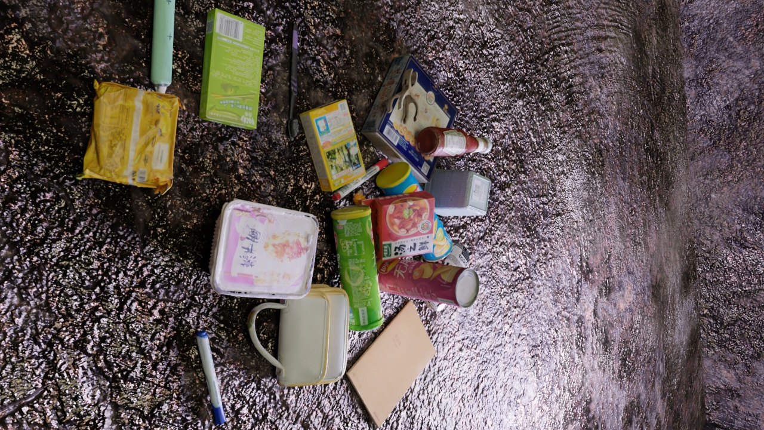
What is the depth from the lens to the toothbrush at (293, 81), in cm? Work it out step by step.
Opposite edges: (293, 23), (293, 139)
Physical span across the view ≈ 18.8 cm
Span in the image = 139 - 23 = 116 px
Focal length ≈ 550 px
Distance from the camera = focal length × physical span / span in the image = 550 × 18.8 / 116 = 89.1 cm
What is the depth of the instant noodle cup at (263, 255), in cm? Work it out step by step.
Opposite edges: (211, 249), (316, 249)
Physical span across the view ≈ 15.9 cm
Span in the image = 316 - 211 = 105 px
Distance from the camera = focal length × physical span / span in the image = 550 × 15.9 / 105 = 83.3 cm
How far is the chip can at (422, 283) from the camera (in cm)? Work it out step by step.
Opposite edges: (378, 272), (479, 289)
Physical span across the view ≈ 18.5 cm
Span in the image = √((479 - 378)² + (289 - 272)²) = 102 px
Distance from the camera = focal length × physical span / span in the image = 550 × 18.5 / 102 = 99.8 cm
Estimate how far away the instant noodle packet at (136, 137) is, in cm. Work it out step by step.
Opposite edges: (139, 88), (124, 184)
Physical span across the view ≈ 12.1 cm
Span in the image = √((139 - 124)² + (184 - 88)²) = 97 px
Distance from the camera = focal length × physical span / span in the image = 550 × 12.1 / 97 = 68.6 cm
